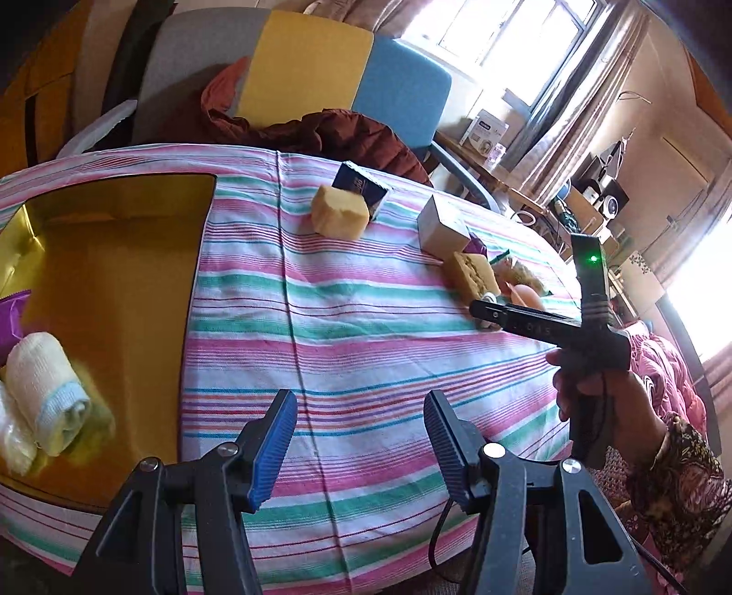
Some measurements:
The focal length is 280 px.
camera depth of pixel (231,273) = 221 mm
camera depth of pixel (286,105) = 709 mm
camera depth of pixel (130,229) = 207 mm
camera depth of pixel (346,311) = 246 mm
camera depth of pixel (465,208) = 568 mm
